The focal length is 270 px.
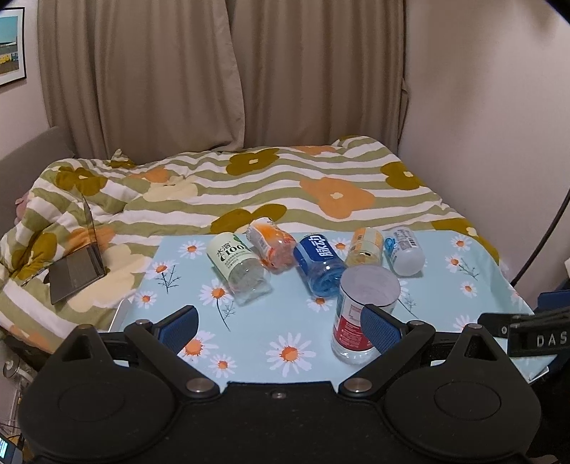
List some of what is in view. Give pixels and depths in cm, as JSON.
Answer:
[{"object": "striped flower quilt", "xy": [285, 192], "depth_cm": 94.3}, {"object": "daisy tablecloth", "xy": [256, 321], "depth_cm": 36.2}, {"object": "open laptop", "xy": [77, 264], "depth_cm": 69.6}, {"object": "wall", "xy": [482, 106], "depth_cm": 76.9}, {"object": "red label", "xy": [350, 333], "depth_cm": 26.9}]

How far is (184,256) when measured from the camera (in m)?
0.473

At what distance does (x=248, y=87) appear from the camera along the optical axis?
129.0 centimetres

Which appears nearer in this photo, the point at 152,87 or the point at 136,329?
the point at 136,329

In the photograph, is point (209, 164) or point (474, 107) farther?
point (209, 164)

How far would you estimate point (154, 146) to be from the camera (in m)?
1.431

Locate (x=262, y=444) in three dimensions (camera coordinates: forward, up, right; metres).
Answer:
(0.040, -0.042, -0.004)

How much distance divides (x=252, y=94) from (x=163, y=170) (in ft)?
2.107

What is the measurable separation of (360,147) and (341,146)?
0.155 meters

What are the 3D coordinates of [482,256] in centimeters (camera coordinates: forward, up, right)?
(43.8, -4.4, 40.6)

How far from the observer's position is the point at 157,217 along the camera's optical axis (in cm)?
90.3

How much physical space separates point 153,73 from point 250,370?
1528mm

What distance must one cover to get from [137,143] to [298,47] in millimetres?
1106

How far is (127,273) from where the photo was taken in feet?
2.204

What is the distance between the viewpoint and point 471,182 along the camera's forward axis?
92.1 cm

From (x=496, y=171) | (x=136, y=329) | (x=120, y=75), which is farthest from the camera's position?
(x=120, y=75)

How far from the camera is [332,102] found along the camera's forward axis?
147.5 cm

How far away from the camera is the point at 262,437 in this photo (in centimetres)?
4.2
